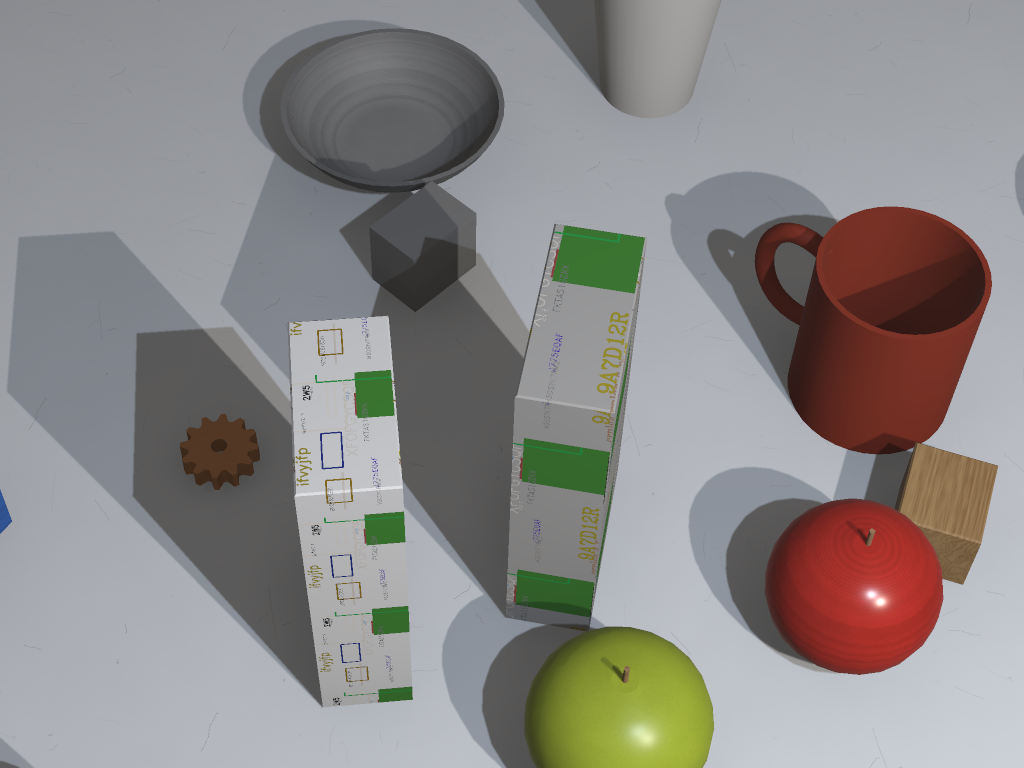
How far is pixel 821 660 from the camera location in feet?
2.582

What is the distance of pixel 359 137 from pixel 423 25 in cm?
10.5

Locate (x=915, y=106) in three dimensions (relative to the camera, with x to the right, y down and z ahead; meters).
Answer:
(0.237, -0.163, 1.044)

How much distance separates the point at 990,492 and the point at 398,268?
12.51 inches

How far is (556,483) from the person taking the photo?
735mm

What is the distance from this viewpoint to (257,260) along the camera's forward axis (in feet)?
3.152

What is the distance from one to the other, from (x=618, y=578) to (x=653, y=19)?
1.024 feet

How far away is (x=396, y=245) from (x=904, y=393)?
26.6 cm

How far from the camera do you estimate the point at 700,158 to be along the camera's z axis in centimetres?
101.4

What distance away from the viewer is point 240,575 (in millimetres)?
843

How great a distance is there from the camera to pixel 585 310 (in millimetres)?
719

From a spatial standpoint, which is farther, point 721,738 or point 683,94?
point 683,94

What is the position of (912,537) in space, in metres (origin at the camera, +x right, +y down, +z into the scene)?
(0.177, 0.068, 0.784)

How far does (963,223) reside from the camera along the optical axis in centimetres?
98.9

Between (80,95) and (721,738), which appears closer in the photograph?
(721,738)

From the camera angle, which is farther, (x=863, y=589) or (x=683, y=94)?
(x=683, y=94)

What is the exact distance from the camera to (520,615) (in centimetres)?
82.8
